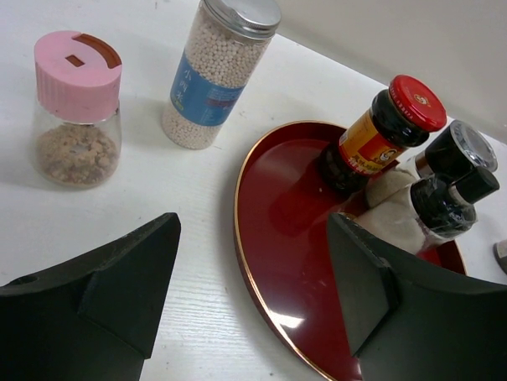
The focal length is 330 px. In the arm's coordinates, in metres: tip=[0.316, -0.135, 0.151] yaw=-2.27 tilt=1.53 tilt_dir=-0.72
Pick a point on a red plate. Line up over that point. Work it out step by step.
Red plate: pixel (276, 205)
Where the gripper would land: (172, 303)
Error right in the picture ≈ 0.089 m
Error up in the picture ≈ 0.110 m
Picture right, in the arm's axes = (cos(yaw), sin(yaw)) = (cos(-2.27), sin(-2.27)) = (-0.644, -0.765)
Picture up, in the arm's axes = (-sin(yaw), cos(yaw)) = (0.765, -0.644)
Move = error right × picture right + error up × picture up = 0.089 × (-0.644, -0.765) + 0.110 × (0.765, -0.644) = (0.027, -0.139) m
Target = tip + move = (0.316, -0.135) + (0.027, -0.139) = (0.343, -0.274) m
Distance to move = √(0.027² + (-0.139)²) = 0.142 m
Lined up already (within 0.02 m)? 0.142 ≥ 0.02, so no
